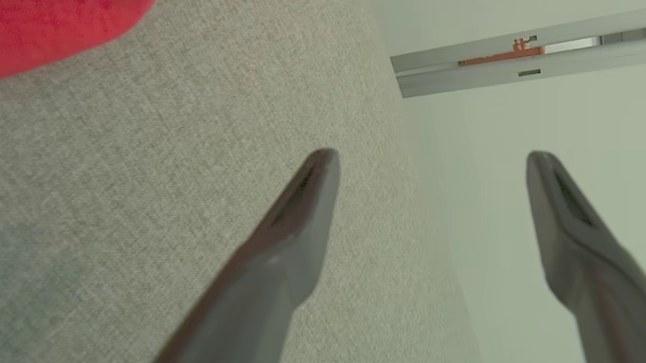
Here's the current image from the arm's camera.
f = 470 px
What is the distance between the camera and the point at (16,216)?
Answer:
approximately 14.3 centimetres
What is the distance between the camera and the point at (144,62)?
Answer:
approximately 17.6 centimetres
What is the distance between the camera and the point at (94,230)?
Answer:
approximately 16.1 centimetres
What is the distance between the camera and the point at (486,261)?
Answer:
approximately 94.8 centimetres
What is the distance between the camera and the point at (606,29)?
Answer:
approximately 60.6 centimetres
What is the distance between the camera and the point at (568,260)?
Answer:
approximately 7.8 centimetres
